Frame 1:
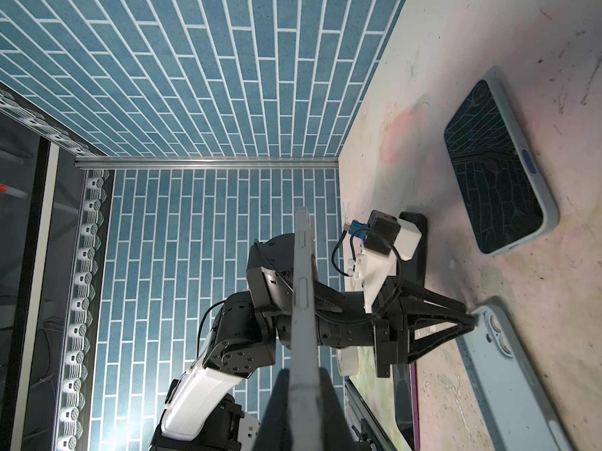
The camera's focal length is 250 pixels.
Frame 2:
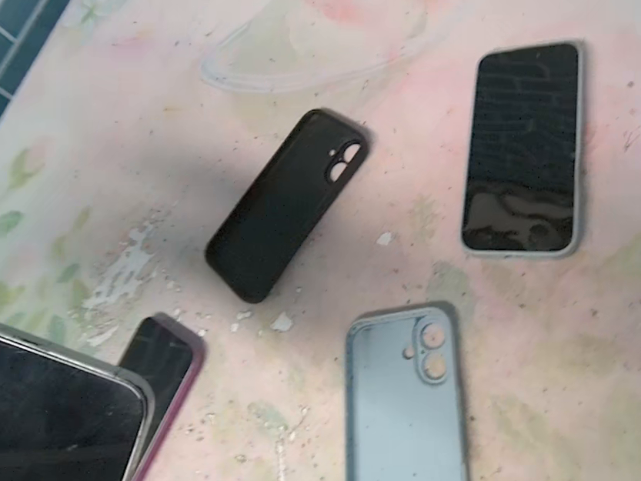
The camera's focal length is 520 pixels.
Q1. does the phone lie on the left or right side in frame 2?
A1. right

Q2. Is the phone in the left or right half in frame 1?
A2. right

